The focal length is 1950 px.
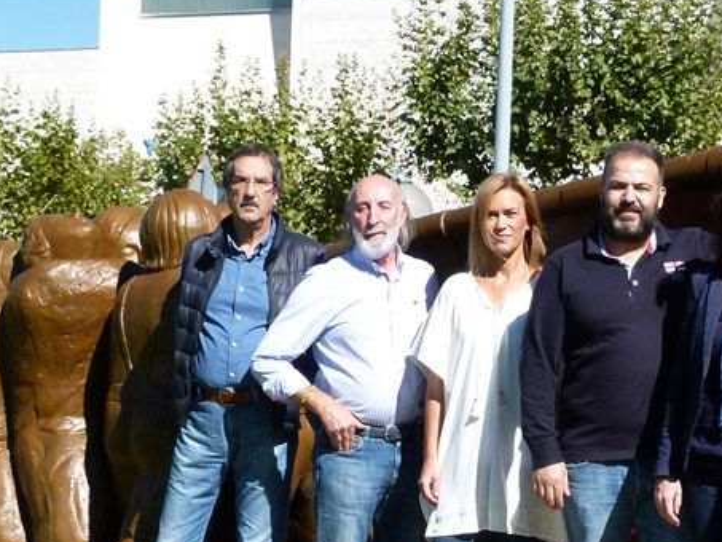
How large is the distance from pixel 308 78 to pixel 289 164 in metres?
14.9

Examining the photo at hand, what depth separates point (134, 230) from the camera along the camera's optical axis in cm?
806

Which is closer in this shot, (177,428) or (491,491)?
(491,491)

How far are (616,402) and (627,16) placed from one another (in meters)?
19.4

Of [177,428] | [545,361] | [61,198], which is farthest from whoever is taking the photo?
[61,198]

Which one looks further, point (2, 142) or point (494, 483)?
point (2, 142)

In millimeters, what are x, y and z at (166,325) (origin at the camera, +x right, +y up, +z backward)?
(-728, -208, -7379)

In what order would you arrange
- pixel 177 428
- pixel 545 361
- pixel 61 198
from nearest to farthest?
pixel 545 361, pixel 177 428, pixel 61 198

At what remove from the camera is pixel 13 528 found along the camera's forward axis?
7.99m

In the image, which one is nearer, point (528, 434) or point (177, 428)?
point (528, 434)

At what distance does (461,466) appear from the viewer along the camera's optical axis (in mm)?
6099

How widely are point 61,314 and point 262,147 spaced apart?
1193mm

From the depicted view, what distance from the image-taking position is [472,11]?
2584 centimetres

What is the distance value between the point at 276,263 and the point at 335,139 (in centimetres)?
2188

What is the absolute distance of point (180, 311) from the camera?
22.9ft

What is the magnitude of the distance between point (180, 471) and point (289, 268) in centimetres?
80

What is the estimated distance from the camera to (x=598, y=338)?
224 inches

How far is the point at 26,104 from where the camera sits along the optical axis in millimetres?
52049

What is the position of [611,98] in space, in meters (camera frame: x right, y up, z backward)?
(3.16, 2.19, -24.58)

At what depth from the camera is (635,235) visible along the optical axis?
575 centimetres

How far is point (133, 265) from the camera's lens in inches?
307

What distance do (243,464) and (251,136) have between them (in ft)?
79.4

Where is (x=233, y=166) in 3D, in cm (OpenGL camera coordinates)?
(-44, 36, -685)
